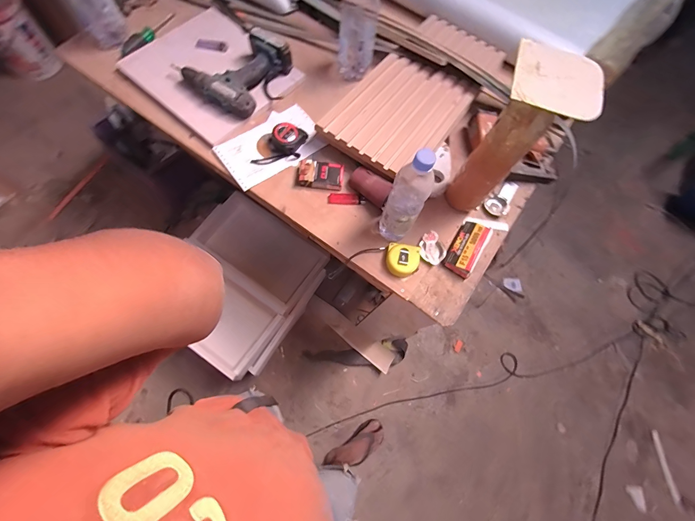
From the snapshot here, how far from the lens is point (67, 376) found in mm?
115

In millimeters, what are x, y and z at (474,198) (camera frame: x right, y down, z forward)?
(263, -130, 664)

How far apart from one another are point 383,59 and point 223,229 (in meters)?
0.809

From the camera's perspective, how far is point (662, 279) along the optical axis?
5.035 ft

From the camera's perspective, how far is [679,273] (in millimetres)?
1612

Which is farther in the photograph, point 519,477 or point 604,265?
point 604,265

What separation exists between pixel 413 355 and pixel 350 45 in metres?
1.120

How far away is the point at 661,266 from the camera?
1574mm

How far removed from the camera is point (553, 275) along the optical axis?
1.563 metres

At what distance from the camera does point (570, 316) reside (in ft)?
4.948

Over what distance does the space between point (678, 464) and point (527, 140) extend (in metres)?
1.749

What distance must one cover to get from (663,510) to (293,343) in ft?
5.084

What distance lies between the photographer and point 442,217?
2.349 feet

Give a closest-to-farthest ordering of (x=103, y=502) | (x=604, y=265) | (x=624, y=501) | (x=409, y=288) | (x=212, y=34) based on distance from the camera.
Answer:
(x=103, y=502), (x=409, y=288), (x=212, y=34), (x=624, y=501), (x=604, y=265)

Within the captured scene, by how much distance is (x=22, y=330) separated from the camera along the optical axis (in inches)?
3.52

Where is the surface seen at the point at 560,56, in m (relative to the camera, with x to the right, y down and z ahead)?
(0.307, -0.294, 0.461)

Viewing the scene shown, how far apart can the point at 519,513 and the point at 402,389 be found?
580mm

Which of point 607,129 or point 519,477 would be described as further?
point 607,129

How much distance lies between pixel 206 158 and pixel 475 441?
136.8cm

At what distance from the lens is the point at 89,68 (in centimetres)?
81.6

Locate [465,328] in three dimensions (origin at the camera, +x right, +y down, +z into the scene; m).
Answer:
(0.530, 0.306, 1.442)

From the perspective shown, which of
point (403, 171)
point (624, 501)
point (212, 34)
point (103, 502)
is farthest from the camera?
point (624, 501)

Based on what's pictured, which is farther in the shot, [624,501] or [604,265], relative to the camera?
[604,265]
